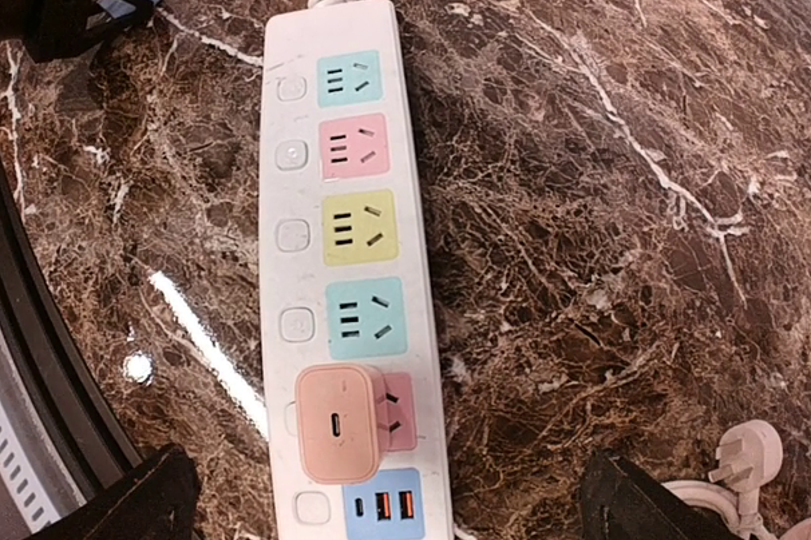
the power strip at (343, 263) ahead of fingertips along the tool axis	4.7 in
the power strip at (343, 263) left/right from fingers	0.8 in left
